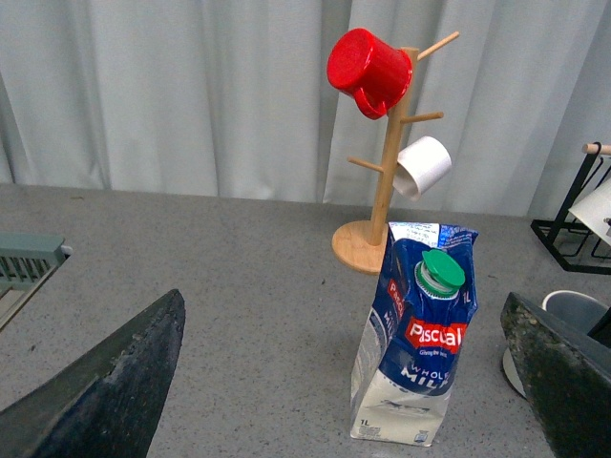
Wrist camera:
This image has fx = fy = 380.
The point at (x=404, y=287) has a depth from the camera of 10.1 in.
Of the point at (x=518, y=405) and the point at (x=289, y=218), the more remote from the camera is the point at (x=289, y=218).
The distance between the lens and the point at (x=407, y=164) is 20.0 in.
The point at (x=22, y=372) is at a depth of 15.1 in.
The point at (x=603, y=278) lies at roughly 22.4 in from the camera.
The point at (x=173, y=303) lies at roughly 3.6 in from the camera.
